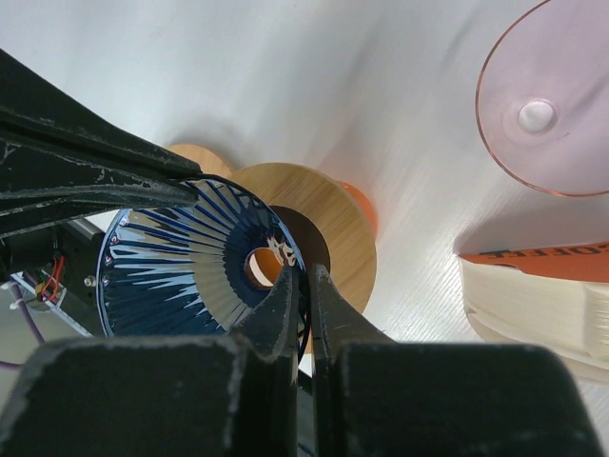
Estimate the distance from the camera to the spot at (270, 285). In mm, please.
231mm.

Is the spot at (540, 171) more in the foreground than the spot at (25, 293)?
Yes.

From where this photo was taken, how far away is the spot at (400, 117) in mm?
327mm.

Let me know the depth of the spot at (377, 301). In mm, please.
358mm.

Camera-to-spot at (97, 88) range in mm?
410mm.

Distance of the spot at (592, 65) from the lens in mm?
283mm.

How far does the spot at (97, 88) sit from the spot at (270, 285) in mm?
338mm.

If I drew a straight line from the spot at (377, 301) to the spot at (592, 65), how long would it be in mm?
258mm.

